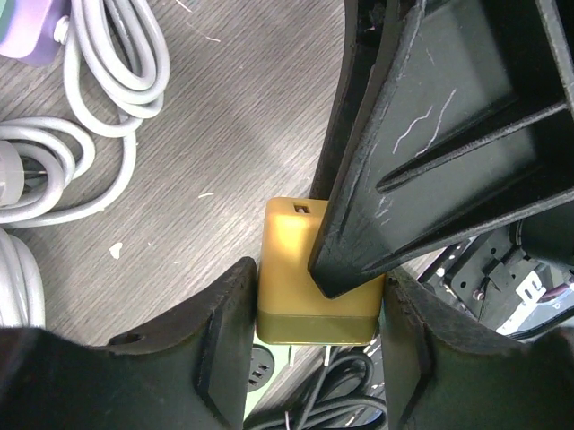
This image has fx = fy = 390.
The difference in camera distance, the surface at (151, 82) minus the surface at (315, 279), is 90 mm.
The real-world distance between the surface at (315, 279) and the surface at (33, 261) is approximately 176 mm.
Between the surface at (401, 180) and the surface at (51, 227), the object deeper in the scene is the surface at (51, 227).
Depth comparison of the surface at (120, 254) and the surface at (33, 261): the farther is the surface at (120, 254).
